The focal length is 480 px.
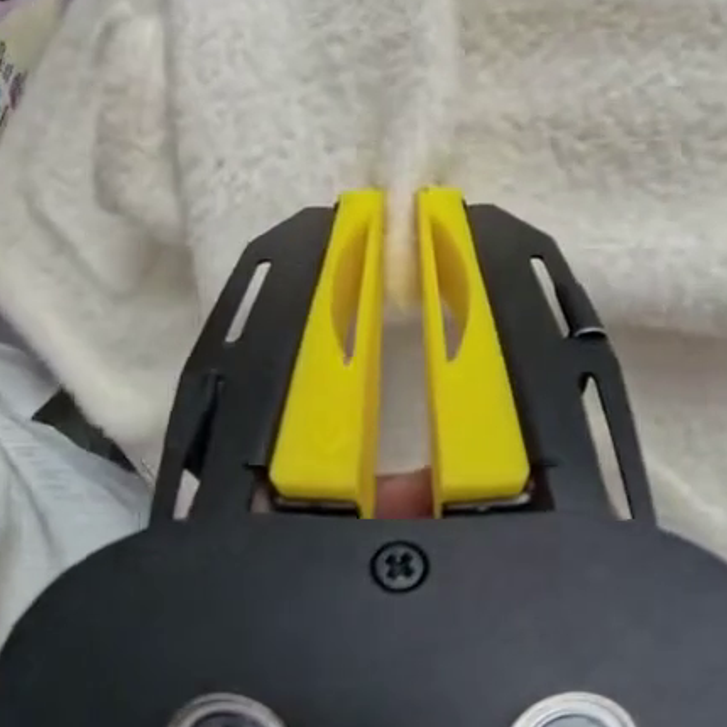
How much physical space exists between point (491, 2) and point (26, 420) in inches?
16.71

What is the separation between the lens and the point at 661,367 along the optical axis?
0.565ft

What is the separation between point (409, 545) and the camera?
0.188 ft

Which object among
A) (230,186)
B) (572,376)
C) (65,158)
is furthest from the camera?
(65,158)

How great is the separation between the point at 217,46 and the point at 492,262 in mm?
164

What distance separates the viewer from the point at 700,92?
0.123 meters

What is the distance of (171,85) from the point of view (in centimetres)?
17.7

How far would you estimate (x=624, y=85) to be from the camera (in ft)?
0.438

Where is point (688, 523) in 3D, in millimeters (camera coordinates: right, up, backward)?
(136, -80, -179)

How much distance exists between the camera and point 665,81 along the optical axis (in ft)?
0.418

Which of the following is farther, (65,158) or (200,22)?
(65,158)

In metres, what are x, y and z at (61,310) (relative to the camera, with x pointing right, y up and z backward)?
(-0.195, 0.022, -0.279)

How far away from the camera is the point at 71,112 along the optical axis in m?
0.241

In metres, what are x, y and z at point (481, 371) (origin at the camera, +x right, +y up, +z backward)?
(0.019, -0.002, -0.078)

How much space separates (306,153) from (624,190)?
0.404 ft

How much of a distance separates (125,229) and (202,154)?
0.095 meters

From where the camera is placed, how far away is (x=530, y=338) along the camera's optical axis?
8.0 centimetres

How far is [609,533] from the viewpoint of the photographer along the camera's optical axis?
54mm

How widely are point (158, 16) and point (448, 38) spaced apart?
145mm

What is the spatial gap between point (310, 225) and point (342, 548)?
0.230 feet

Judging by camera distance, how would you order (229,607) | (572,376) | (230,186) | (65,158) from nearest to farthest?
(229,607)
(572,376)
(230,186)
(65,158)

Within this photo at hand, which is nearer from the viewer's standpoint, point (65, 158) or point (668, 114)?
point (668, 114)

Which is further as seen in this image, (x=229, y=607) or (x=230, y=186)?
(x=230, y=186)
